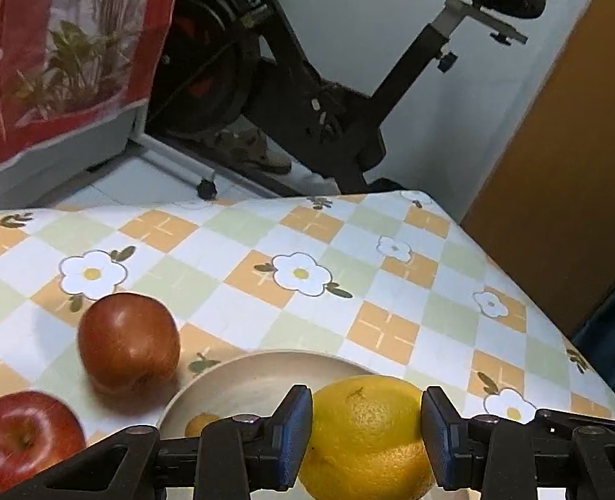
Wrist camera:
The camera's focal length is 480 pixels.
Work out how far the plate at pixel (239, 384) is from the camera's viewpoint. A rough figure will do.
About 300 mm.
How far back from the lens is the lemon at pixel (368, 442)? A rough figure will do.
Looks like 153 mm.
What is the distance between the camera and the spot at (477, 127)? A rough figure will do.
1316 mm from the camera.
Tell me which of the spot at (444, 302) and the spot at (568, 143) is more distant from the lens.
Probably the spot at (568, 143).
Looking at this photo, what's the depth of the spot at (236, 229)? A rough figure will do.
453 mm or so.
